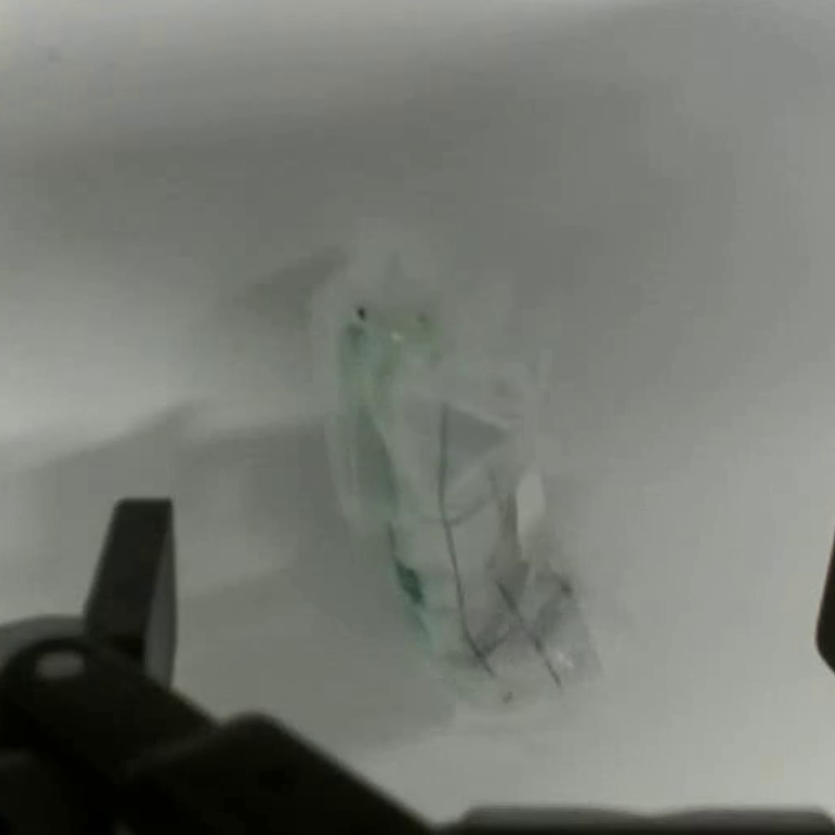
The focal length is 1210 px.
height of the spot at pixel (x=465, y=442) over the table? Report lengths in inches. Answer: 0.0 inches
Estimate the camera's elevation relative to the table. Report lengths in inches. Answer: 8.1 inches
